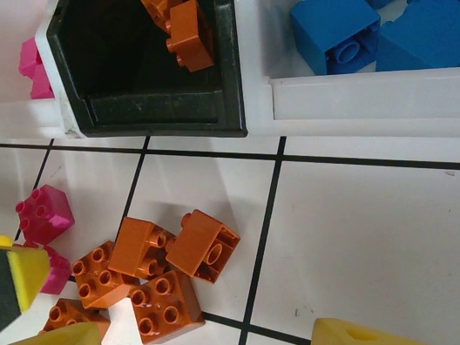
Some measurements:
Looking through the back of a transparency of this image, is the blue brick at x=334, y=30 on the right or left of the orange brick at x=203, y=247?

left

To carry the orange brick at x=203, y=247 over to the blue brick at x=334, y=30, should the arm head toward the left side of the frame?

no

